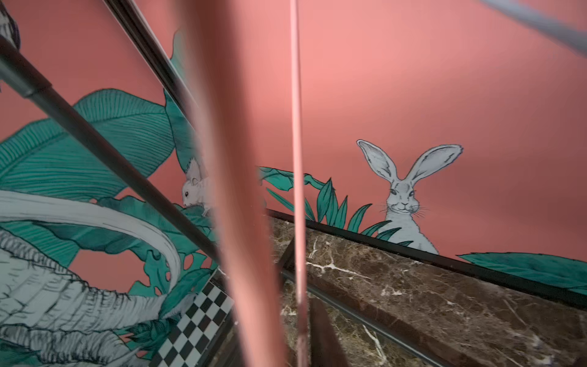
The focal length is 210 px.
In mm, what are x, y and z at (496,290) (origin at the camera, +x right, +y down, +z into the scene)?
(410, 188, 407)

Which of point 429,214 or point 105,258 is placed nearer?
point 429,214

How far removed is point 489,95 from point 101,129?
69.1 centimetres

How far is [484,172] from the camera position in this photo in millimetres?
331

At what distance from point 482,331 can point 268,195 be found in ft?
1.985

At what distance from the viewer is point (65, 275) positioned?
43.0 cm

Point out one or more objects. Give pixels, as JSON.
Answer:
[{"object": "pink hanger", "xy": [296, 95]}]

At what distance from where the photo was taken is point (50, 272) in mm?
412

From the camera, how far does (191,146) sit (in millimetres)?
615

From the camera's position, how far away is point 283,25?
13.11 inches

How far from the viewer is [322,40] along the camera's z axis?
0.321 m

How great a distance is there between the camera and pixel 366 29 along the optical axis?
0.935 ft

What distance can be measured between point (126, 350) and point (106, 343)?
61mm

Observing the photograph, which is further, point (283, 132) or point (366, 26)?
point (283, 132)

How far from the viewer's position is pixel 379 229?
0.557m

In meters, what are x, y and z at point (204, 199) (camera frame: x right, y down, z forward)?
(-0.282, 0.032, 0.673)

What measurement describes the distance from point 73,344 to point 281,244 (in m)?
0.522

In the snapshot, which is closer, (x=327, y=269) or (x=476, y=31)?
(x=476, y=31)
